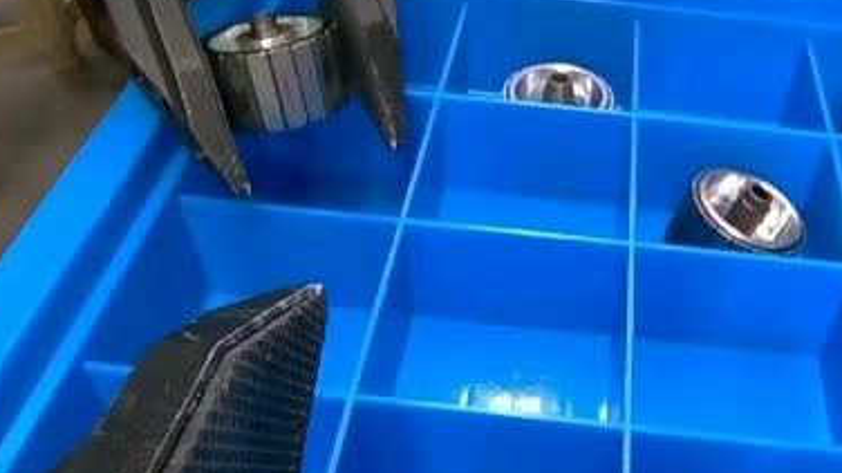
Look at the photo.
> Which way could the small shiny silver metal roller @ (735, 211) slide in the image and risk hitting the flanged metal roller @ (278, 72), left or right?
left
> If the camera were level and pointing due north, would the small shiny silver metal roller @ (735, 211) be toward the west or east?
east
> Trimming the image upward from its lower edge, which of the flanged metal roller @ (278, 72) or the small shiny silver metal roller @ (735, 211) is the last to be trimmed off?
the flanged metal roller
